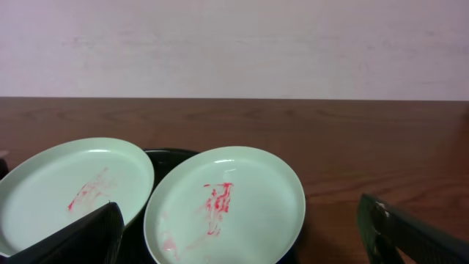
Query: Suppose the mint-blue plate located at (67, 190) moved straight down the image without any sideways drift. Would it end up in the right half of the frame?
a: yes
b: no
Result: b
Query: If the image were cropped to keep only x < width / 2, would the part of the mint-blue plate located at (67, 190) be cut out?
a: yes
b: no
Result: b
